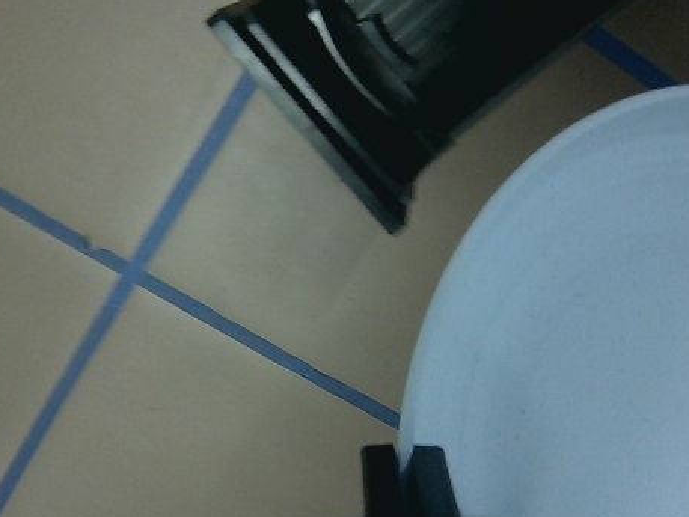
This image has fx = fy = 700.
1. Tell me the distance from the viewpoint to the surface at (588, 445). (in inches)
Approximately 8.2 in.
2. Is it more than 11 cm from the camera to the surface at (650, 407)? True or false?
true
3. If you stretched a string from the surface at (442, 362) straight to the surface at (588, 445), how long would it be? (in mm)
approx 57 mm
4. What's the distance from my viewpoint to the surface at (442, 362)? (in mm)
Estimated at 189 mm.
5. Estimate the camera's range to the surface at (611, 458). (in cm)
I'd say 21.0 cm.
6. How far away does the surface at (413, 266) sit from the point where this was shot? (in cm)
It's roughly 39.5 cm from the lens.
